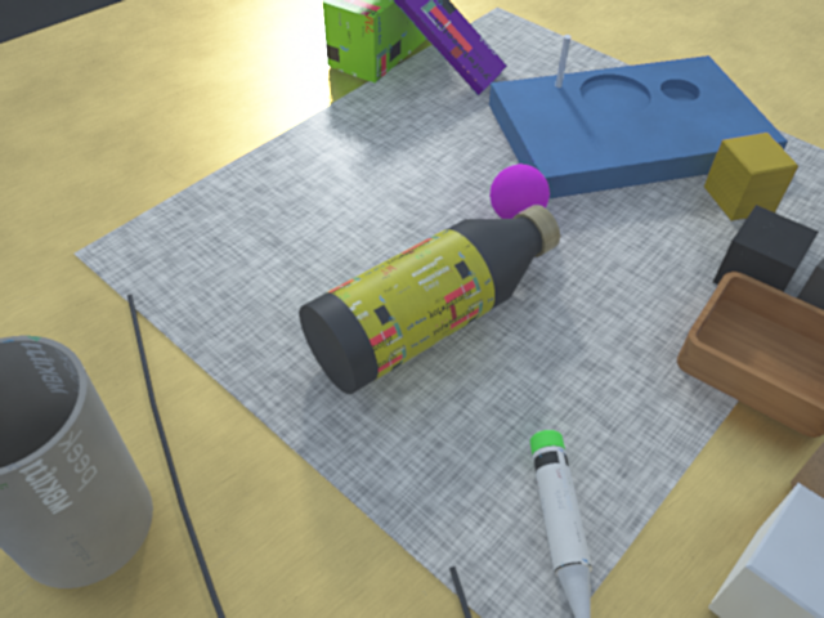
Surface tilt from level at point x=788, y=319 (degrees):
89 deg
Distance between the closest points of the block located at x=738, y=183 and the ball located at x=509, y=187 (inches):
4.8 inches
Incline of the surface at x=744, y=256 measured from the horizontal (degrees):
90 deg
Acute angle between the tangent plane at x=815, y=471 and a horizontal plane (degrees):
90 deg
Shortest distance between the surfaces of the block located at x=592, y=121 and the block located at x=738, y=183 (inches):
0.5 inches
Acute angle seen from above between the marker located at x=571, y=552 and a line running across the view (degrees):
86 deg
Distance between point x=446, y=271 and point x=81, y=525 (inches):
8.5 inches
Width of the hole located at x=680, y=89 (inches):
1.2 inches
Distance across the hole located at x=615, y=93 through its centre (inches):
2.2 inches
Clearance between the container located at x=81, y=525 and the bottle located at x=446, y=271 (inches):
4.3 inches
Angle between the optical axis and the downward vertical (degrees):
41 deg
